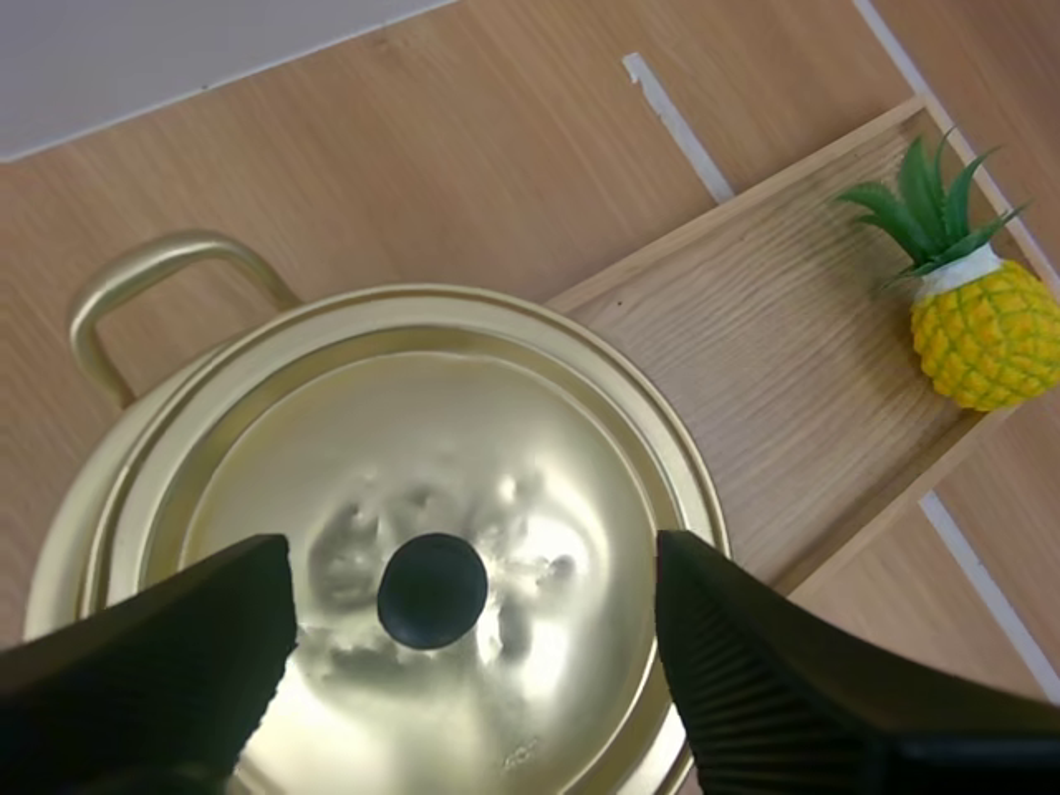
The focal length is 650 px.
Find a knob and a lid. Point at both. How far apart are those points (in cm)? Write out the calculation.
Knob: pixel (433, 590), depth ≈ 15.4 cm
Lid: pixel (499, 431), depth ≈ 18.7 cm
Offset across the image ≈ 3.9 cm
Depth offset = 18.7 - 15.4 = 3.3 cm
Straight-line distance = √(offset across the image² + depth offset²) = √(3.9² + 3.3²) = 5.1 cm
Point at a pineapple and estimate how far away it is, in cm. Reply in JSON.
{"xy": [981, 332], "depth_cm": 27.5}
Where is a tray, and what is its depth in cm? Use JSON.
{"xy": [779, 348], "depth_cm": 30.0}
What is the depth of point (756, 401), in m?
0.291
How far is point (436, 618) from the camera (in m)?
0.152
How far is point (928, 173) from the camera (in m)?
0.283
